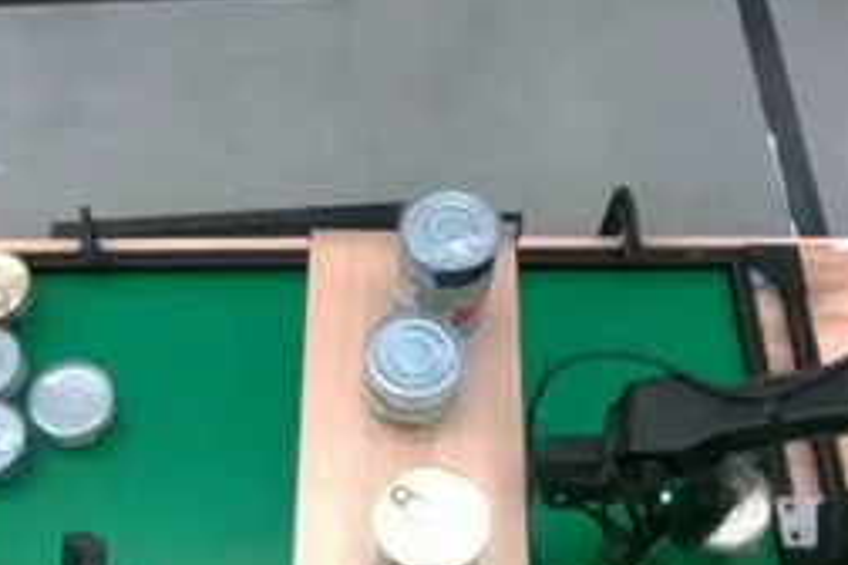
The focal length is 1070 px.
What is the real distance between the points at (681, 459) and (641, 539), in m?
0.182
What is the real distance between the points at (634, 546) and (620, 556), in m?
0.015
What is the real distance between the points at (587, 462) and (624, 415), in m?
0.071
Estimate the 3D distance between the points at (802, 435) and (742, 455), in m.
0.188
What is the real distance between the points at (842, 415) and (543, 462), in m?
0.241
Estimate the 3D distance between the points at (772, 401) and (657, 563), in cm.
23.7
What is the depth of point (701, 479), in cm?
82.7
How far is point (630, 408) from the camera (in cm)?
80.4
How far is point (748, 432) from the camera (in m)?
0.755
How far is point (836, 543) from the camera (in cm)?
89.2
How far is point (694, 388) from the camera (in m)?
0.783
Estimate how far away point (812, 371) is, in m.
0.732
